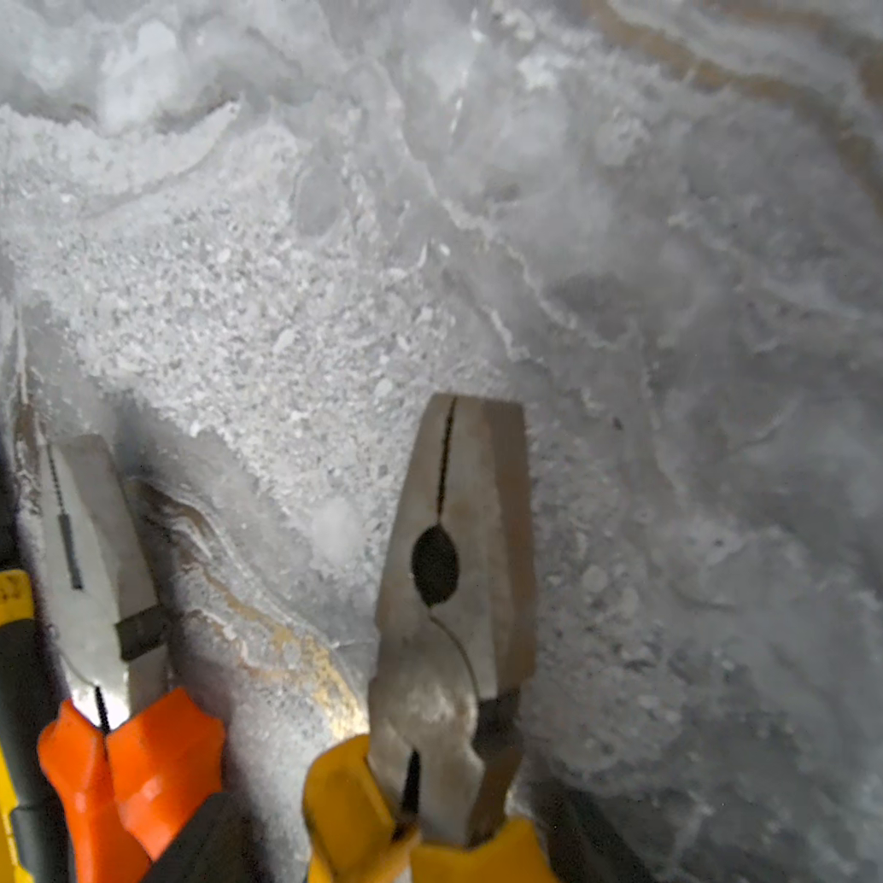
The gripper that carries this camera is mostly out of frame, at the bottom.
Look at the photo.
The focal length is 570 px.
Q1. I'm trying to aim at the yellow pliers near (406, 792) — tell me the sideways and up/down shift. (Unit: millimetres)
A1. right: 0, then up: 12

Q2. Camera distance of the yellow pliers near (406, 792), in millimetres?
A2. 87

